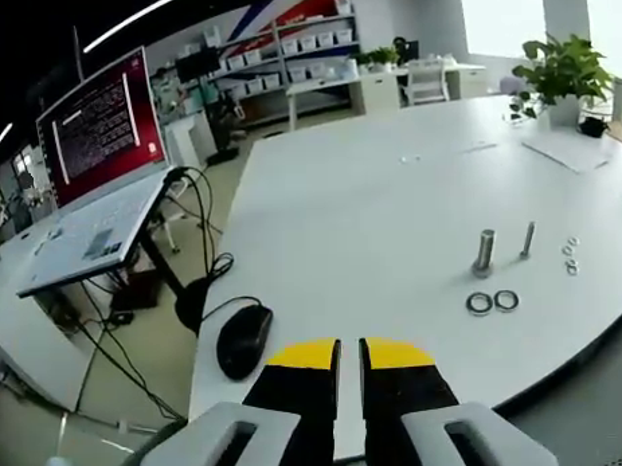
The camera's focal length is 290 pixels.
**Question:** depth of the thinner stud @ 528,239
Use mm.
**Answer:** About 311 millimetres from the camera.

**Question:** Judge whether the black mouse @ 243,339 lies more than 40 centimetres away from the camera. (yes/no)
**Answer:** No

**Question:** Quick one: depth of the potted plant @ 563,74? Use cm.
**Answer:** The potted plant @ 563,74 sits about 57.0 centimetres away.

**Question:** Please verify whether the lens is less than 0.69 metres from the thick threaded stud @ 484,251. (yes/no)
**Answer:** Yes

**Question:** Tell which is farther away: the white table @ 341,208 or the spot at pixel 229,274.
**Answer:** My answer is the white table @ 341,208.

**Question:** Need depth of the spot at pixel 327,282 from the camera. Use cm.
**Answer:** It's 41.4 centimetres away.

